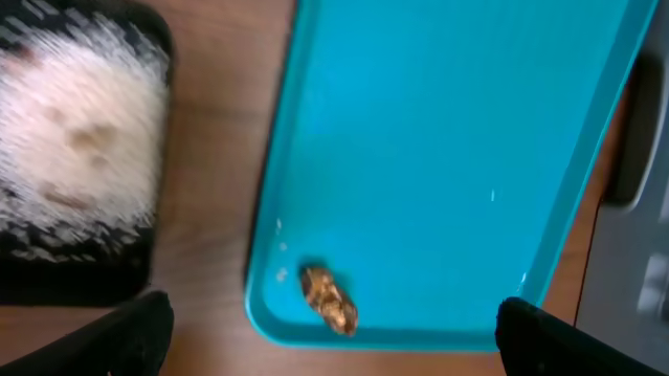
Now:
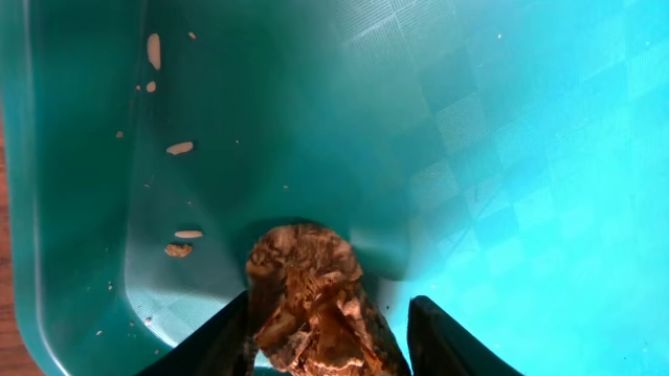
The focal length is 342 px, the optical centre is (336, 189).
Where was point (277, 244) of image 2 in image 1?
[312, 271]
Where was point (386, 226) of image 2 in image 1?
[346, 262]
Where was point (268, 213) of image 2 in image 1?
[308, 261]
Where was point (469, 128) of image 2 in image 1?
[367, 229]
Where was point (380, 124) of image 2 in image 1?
[339, 231]
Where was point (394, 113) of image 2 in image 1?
[343, 227]
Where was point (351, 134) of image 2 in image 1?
[331, 235]
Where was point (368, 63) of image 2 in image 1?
[334, 216]
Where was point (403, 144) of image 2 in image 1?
[347, 236]
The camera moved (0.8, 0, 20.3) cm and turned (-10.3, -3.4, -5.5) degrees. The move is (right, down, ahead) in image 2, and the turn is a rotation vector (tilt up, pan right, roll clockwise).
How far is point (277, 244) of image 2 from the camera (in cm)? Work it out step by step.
In image 1: (312, 271)
Lens distortion: small
Corrected for the turn = (312, 271) rotated by (10.3, 3.4, 5.5) degrees = (328, 206)
Parallax in x = 328 - 277 = 51 px
Pixels from centre = 328 - 336 = -8 px
Depth = (focal length * move right - pixels from centre * move ahead) / parallax = (342 * 0.8 - (-8) * 20.3) / 51 = (273.6 - (-162.4)) / 51 = 436 / 51 = 8.5 cm
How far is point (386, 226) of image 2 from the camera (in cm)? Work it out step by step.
In image 1: (346, 262)
Lens distortion: small
Corrected for the turn = (346, 262) rotated by (10.3, 3.4, 5.5) degrees = (362, 201)
Parallax in y = 201 - 226 = -25 px
Pixels from centre = 201 - 189 = 12 px
Depth = (focal length * move down - pixels from centre * move ahead) / parallax = (342 * 0 - 12 * 20.3) / (-25) = (0 - 243.6) / (-25) = -243.6 / (-25) = 9.7 cm
